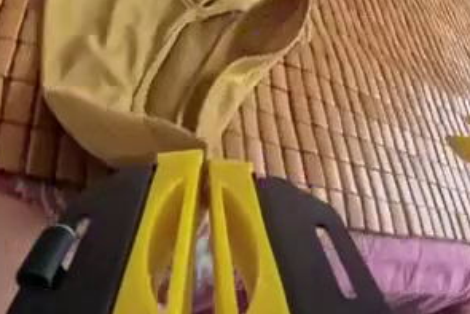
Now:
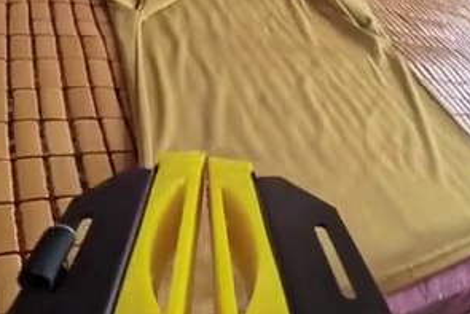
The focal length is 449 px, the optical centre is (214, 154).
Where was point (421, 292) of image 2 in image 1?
[404, 280]
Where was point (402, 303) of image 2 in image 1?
[387, 283]
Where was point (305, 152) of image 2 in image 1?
[355, 142]
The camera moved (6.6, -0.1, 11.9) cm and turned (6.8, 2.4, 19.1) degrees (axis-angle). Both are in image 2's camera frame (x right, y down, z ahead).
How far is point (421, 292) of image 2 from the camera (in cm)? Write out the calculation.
Same point in image 1: (404, 280)
Lens distortion: too large to triangulate
Depth by eye ≈ 45.9 cm
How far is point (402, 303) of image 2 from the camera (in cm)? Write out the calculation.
Same point in image 1: (387, 283)
Lens distortion: too large to triangulate
Depth by eye ≈ 44.4 cm
